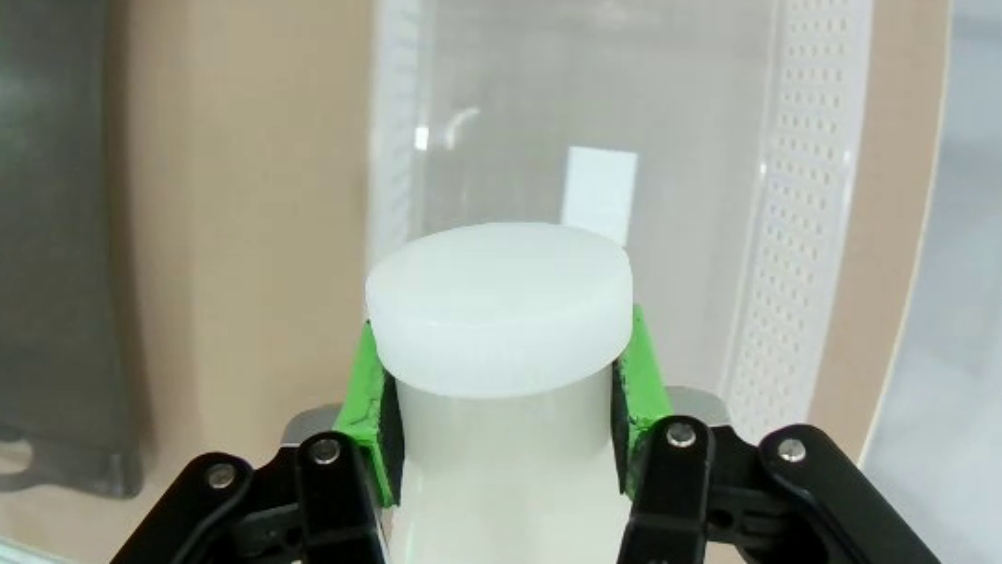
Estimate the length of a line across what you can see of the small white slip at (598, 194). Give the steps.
Physical span ≈ 3.6 cm
Opposite edges: (565, 191), (633, 199)
Span in the image = √((633 − 565)² + (199 − 191)²) = 68 px
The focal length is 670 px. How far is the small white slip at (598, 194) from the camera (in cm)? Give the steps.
Depth = focal length × physical span ÷ span in the image = 670 × 3.6 ÷ 68 = 35.5 cm
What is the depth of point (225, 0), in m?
0.317
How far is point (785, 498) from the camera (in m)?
0.093
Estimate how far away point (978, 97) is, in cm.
75.1
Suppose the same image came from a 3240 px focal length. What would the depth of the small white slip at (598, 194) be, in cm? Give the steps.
Depth = focal length × physical span ÷ span in the image = 3240 × 3.6 ÷ 68 = 171.5 cm
